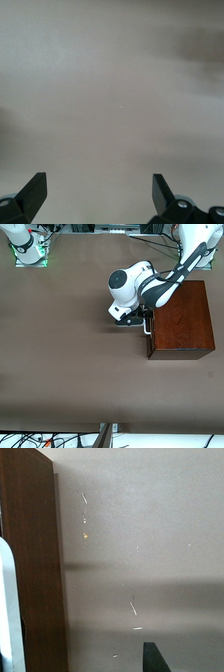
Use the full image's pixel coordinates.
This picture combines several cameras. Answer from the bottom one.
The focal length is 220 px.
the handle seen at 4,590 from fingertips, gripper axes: 3.9cm to the left; 5.1cm up; 3.5cm back
